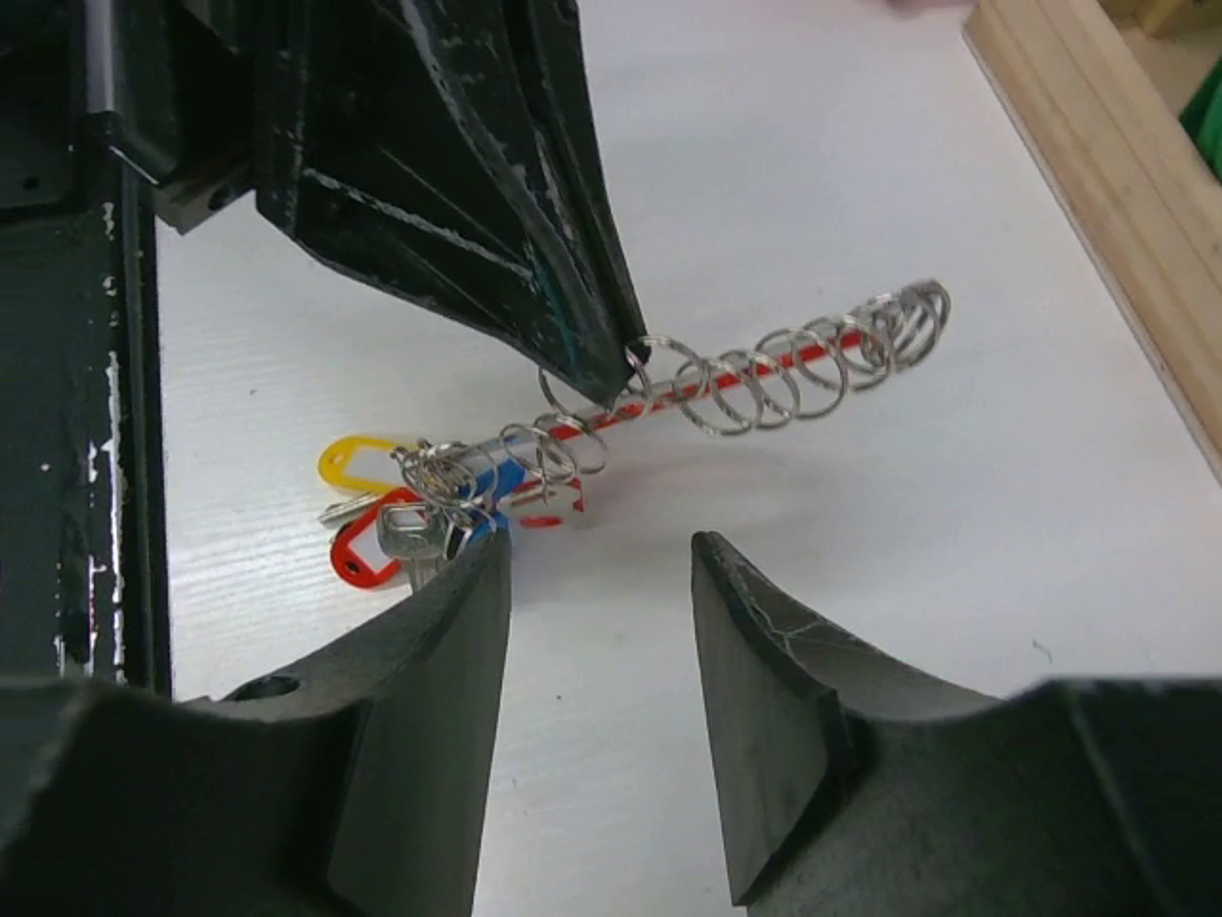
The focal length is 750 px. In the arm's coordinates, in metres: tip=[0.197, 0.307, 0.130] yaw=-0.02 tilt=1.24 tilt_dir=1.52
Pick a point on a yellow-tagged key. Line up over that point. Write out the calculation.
Yellow-tagged key: at (358, 463)
Where the gripper would land: (569, 626)
Offset right in the image ≈ -0.079 m
Offset up in the image ≈ 0.058 m
Image right, in the arm's axes = (cos(yaw), sin(yaw)) = (cos(-0.02), sin(-0.02)) = (1.000, -0.020)
Image up, in the arm's axes = (-sin(yaw), cos(yaw)) = (0.020, 1.000)
Move = offset right × image right + offset up × image up = -0.079 × (1.000, -0.020) + 0.058 × (0.020, 1.000) = (-0.078, 0.060) m
New position = tip + move = (0.197, 0.307) + (-0.078, 0.060) = (0.119, 0.367) m
Distance to move = √((-0.078)² + 0.060²) = 0.098 m
Lined up to begin with (within 0.02 m)? 0.098 ≥ 0.02, so no
